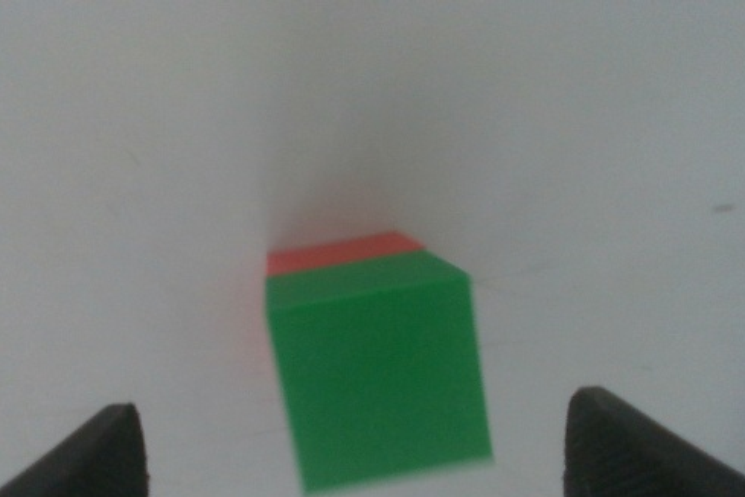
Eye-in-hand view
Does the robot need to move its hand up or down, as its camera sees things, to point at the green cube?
up
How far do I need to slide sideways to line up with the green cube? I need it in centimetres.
0.3 to the right
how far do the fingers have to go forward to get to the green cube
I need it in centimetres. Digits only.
2.8
